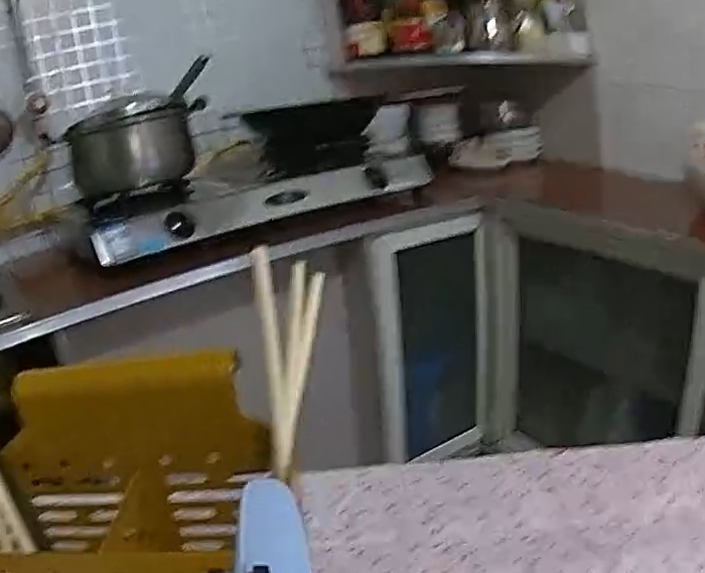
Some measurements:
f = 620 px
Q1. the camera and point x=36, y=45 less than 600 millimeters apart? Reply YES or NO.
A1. NO

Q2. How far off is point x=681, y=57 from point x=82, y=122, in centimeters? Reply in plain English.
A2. The distance separating point x=82, y=122 and point x=681, y=57 is roughly 140.7 centimeters.

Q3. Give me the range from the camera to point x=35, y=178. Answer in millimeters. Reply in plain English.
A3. The range from the camera to point x=35, y=178 is 1289 millimeters.

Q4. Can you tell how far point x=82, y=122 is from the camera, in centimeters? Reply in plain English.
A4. In camera coordinates, point x=82, y=122 has a depth of 102.1 centimeters.

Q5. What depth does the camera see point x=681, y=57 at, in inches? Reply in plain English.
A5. Measured from the camera, point x=681, y=57 is 53.9 inches away.

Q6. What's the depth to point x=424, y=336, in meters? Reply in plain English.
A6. From the lens, point x=424, y=336 is about 1.334 meters away.

